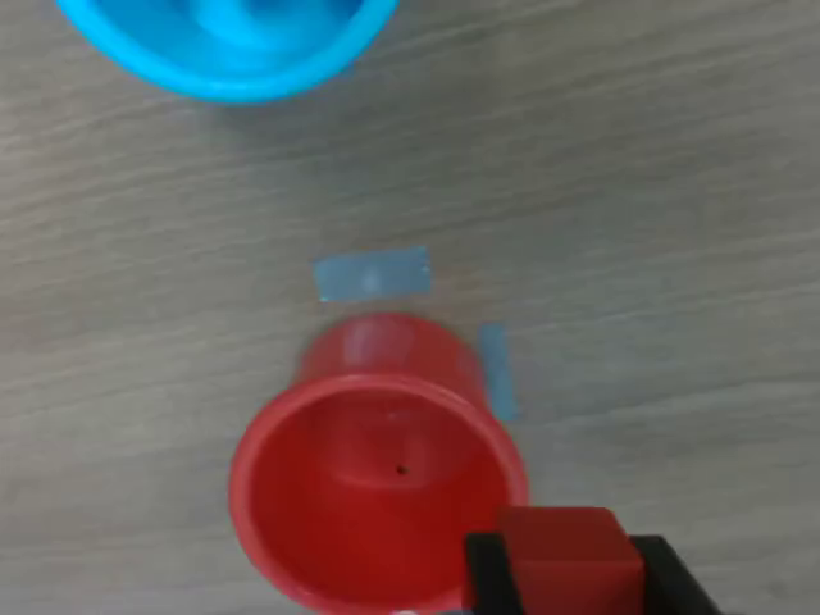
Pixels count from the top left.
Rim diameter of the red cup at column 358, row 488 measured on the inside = 8.2 centimetres
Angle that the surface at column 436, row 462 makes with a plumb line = 76°
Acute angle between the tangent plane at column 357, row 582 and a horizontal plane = 85°
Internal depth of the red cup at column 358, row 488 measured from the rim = 6.9 centimetres
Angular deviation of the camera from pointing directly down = 21°
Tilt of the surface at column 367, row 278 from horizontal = 0°
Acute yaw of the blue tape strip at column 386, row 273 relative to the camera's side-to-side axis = 7°
